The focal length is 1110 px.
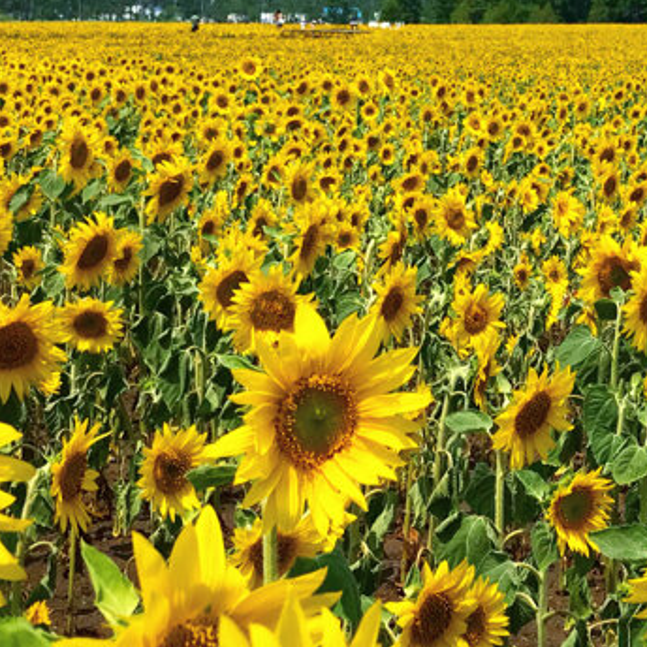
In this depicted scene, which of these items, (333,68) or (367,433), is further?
(333,68)

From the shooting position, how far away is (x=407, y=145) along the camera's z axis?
1035 centimetres

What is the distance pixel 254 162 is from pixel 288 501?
852cm

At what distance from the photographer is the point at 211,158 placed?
7933 mm

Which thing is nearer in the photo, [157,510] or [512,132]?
[157,510]

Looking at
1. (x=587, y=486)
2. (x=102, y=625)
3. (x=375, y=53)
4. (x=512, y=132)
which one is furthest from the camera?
(x=375, y=53)

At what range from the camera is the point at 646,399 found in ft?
14.5

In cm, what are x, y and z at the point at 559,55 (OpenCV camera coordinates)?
(703, -805, 3357)

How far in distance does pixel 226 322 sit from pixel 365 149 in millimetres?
6491

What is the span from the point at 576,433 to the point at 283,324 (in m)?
1.29

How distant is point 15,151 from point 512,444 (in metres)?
6.23

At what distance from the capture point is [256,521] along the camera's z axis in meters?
2.89

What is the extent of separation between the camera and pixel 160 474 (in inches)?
157

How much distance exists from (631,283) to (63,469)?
2.82 meters

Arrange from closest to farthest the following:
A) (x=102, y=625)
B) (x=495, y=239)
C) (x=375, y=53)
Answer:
(x=102, y=625) → (x=495, y=239) → (x=375, y=53)

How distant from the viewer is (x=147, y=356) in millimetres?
6180

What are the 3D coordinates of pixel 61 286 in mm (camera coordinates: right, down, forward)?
(-1325, -186, 5536)

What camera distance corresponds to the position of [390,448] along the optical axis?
7.16 ft

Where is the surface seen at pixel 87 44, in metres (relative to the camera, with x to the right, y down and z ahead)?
(-7.26, -8.59, 33.37)

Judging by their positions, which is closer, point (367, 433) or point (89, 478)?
point (367, 433)

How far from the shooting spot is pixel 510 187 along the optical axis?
10147mm

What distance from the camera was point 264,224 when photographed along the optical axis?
6539mm

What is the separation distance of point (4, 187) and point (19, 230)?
1.71 m
